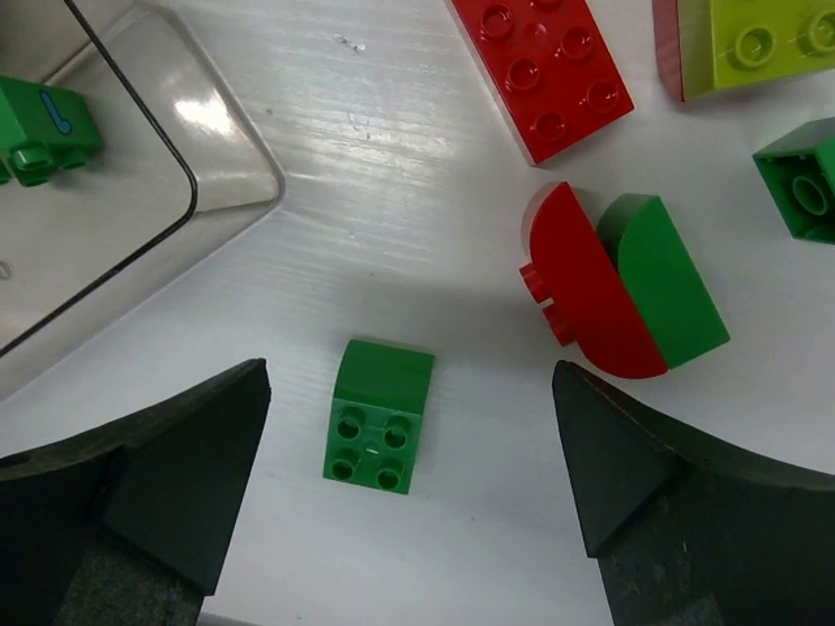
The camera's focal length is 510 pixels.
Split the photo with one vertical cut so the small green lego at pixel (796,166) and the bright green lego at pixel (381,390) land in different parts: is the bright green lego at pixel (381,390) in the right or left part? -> left
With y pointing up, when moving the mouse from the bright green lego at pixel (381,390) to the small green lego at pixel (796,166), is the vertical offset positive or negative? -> positive
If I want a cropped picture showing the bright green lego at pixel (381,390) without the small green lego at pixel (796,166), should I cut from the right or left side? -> right
